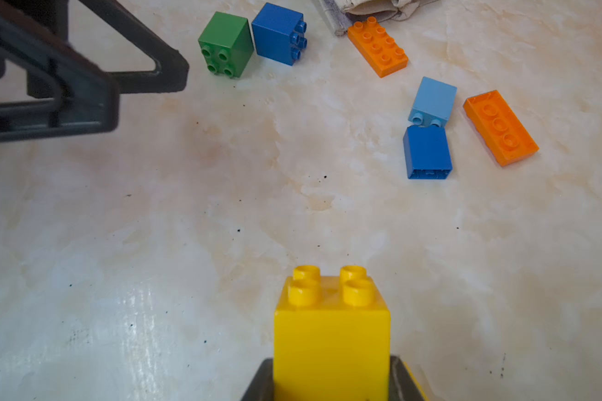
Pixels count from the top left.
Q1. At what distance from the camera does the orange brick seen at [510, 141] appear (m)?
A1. It's 0.265 m away.

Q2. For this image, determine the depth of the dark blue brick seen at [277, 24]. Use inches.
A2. 11.0 in.

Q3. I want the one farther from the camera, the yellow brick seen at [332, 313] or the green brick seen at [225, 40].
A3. The green brick, I'd say.

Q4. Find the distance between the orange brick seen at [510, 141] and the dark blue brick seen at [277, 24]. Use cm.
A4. It comes to 22.7 cm.

